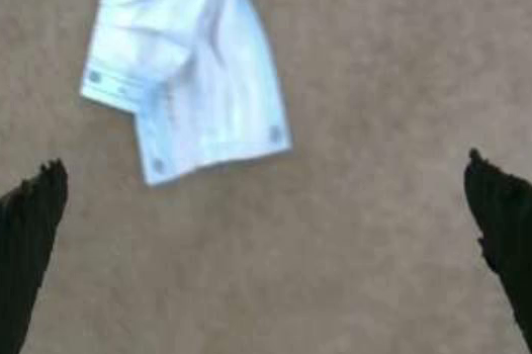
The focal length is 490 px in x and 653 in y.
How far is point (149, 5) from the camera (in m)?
0.293
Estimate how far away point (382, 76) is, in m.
0.325
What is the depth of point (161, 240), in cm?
28.5
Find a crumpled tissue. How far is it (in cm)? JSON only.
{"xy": [183, 76], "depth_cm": 29.3}
